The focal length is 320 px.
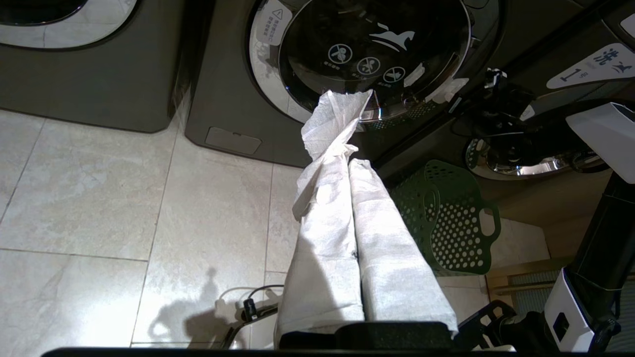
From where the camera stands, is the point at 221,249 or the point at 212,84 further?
the point at 221,249

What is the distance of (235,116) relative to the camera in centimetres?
95.1

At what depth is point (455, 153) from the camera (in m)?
1.133

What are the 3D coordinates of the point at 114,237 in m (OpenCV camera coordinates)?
(-0.578, 0.154, 0.913)

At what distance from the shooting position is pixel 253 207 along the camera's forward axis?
113.4cm

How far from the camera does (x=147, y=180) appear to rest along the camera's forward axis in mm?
1007

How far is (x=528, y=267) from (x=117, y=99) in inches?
62.94

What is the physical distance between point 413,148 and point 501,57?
1.493 ft

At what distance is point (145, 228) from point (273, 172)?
1.523 feet

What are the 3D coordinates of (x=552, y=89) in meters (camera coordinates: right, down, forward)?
(0.603, -0.241, 0.832)

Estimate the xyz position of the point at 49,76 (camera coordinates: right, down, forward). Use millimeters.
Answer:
(-650, -259, 776)

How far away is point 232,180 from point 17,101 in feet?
2.002

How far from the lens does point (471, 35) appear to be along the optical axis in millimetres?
706

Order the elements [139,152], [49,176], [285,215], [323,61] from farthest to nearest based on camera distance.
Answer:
[285,215] > [139,152] > [49,176] > [323,61]

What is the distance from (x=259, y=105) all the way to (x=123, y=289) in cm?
62.7

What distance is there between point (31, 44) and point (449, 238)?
136.3 centimetres

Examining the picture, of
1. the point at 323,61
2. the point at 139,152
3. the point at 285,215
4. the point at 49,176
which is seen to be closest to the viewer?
the point at 323,61

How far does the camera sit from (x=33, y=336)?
2.520 feet

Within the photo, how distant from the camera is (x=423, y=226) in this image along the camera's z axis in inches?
41.59

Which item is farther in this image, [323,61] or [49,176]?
[49,176]

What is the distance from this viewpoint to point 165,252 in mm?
958

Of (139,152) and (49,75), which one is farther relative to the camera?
(139,152)

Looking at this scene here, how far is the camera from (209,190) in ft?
3.554
